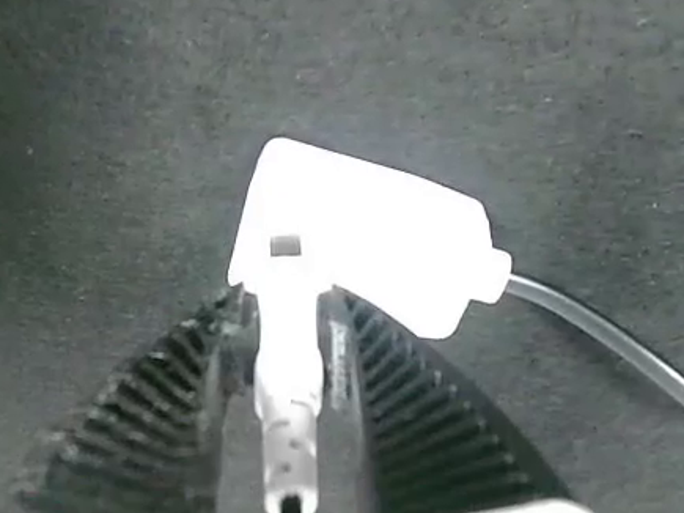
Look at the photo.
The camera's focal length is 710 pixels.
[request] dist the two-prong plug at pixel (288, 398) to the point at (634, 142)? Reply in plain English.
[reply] Around 8.7 centimeters, point to point.
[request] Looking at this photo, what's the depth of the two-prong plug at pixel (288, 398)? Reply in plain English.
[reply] Depth: 12.1 centimeters.
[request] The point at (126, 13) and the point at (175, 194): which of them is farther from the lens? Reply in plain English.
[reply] The point at (175, 194) is the more distant one.
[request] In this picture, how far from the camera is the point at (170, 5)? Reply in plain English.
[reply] It's 13.6 centimeters away.
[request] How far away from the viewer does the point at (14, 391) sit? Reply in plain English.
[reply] 19.1 centimeters or so.
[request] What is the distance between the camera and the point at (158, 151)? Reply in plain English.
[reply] It's about 15.2 centimeters away.
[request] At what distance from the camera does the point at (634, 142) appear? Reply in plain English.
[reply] 14.6 centimeters or so.
